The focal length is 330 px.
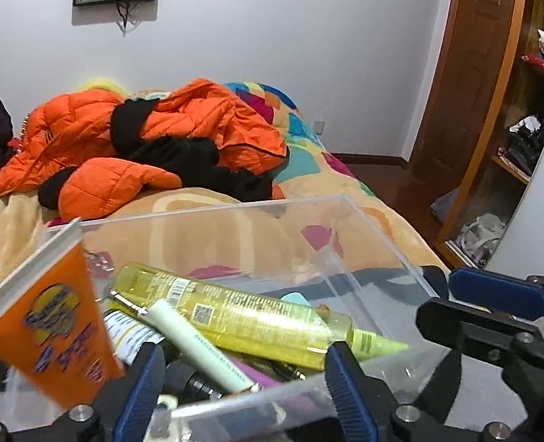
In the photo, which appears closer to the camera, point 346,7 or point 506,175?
point 506,175

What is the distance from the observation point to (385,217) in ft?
2.215

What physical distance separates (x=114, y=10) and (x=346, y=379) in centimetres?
174.8

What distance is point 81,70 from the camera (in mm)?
1330

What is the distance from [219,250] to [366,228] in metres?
0.123

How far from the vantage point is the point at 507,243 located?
1172 mm

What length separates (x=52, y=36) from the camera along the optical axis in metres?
1.151

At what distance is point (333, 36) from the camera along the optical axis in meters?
1.762

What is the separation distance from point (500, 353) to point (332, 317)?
0.421 ft

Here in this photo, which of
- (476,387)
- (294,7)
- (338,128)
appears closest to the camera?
(476,387)

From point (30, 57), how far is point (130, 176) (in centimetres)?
139.4

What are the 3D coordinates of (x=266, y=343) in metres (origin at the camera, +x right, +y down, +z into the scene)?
(-0.003, 0.078, 0.199)

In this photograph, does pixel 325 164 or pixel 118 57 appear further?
pixel 118 57

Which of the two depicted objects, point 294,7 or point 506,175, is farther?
point 294,7

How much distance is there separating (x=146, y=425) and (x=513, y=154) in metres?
1.685

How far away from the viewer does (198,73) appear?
5.317 feet

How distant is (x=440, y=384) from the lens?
0.222 m

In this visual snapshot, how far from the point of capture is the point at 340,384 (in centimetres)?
9.2

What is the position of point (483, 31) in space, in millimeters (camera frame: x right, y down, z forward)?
(1389, -1285, 1565)

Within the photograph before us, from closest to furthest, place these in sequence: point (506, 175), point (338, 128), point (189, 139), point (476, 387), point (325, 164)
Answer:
point (476, 387), point (189, 139), point (325, 164), point (506, 175), point (338, 128)

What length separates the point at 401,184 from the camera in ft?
7.442

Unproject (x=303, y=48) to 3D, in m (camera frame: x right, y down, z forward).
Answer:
(0.197, -1.022, 1.749)

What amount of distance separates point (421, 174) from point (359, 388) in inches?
101.08
